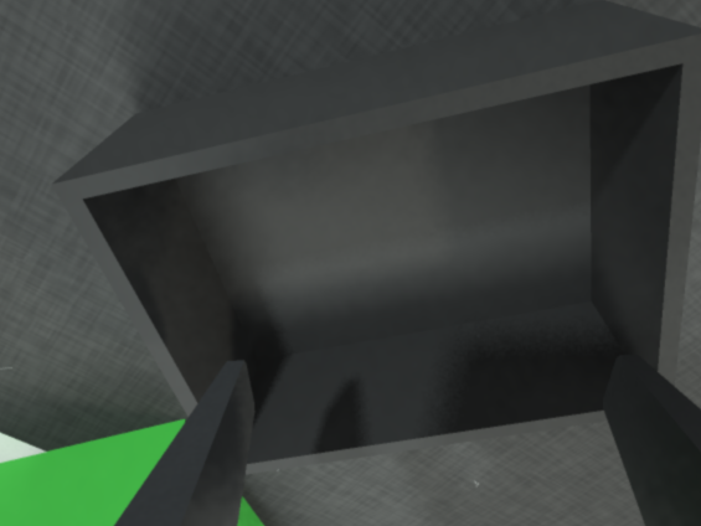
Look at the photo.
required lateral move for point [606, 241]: right
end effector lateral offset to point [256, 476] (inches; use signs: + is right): -2.0
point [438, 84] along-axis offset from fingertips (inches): 0.7
